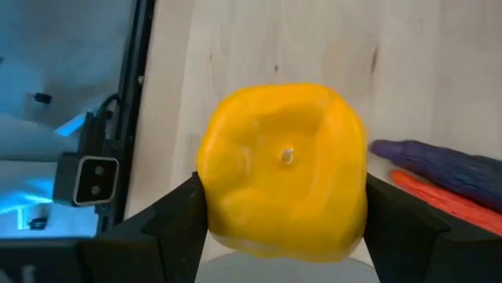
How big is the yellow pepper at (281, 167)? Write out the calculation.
Real size ≈ 6.0 cm
Opposite edges: (281, 85), (281, 257)
Size in pixels = 257 − 85 = 172 px
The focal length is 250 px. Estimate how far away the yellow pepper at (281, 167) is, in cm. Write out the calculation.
Depth = focal length × real size ÷ size in pixels = 250 × 6.0 ÷ 172 = 8.7 cm
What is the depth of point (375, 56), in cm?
22.9
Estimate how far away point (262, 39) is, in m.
0.252
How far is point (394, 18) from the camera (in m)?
0.229
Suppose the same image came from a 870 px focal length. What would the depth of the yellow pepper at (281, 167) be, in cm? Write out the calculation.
Depth = focal length × real size ÷ size in pixels = 870 × 6.0 ÷ 172 = 30.3 cm
